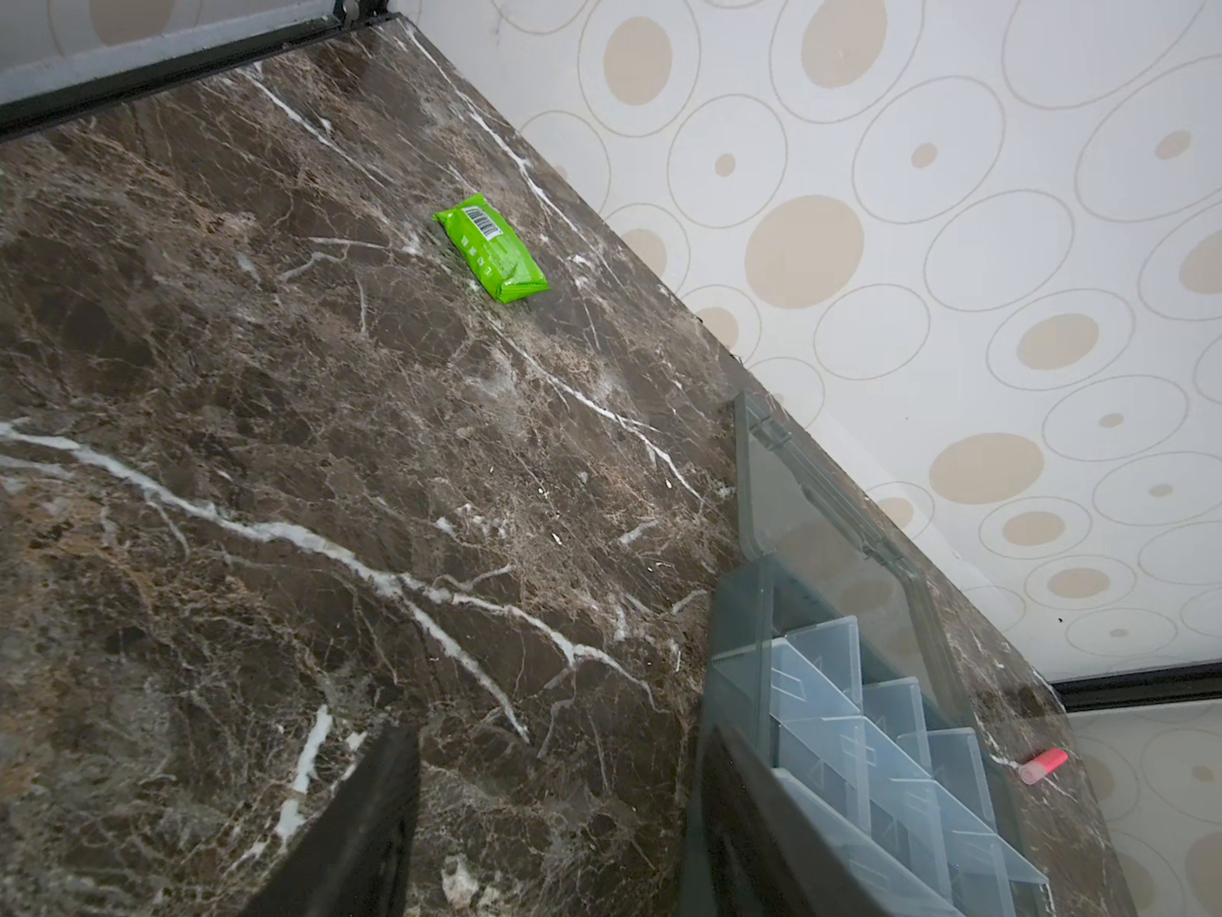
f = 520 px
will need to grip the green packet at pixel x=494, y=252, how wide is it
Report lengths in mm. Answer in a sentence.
The width of the green packet at pixel x=494, y=252 is 37mm.
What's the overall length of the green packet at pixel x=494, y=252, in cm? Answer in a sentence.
At its longest, the green packet at pixel x=494, y=252 measures roughly 7.0cm.
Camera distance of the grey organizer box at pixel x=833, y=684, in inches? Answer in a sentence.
In this image, the depth of the grey organizer box at pixel x=833, y=684 is roughly 11.7in.
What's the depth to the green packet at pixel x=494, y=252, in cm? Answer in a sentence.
The green packet at pixel x=494, y=252 is at a depth of 33.8cm.
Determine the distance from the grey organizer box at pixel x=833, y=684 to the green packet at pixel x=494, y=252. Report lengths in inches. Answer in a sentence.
Going straight from the grey organizer box at pixel x=833, y=684 to the green packet at pixel x=494, y=252 covers 12.6in.
